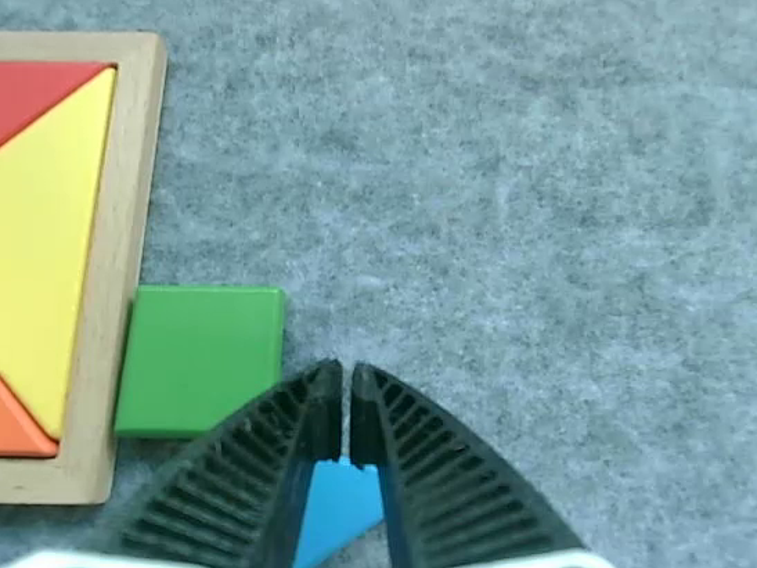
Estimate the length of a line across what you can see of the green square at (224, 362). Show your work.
Physical size ≈ 3.6 cm
Edges: (124, 361), (279, 363)
Apparent size = √((279 − 124)² + (363 − 361)²) = 155 px
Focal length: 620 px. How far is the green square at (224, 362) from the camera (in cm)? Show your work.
Distance from the camera = focal length × physical size / apparent size = 620 × 3.6 / 155 = 14.4 cm
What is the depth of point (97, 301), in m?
0.149
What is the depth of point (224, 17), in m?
0.183
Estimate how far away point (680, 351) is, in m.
0.153
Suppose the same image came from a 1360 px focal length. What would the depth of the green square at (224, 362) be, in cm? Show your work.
Distance from the camera = focal length × physical size / apparent size = 1360 × 3.6 / 155 = 31.6 cm
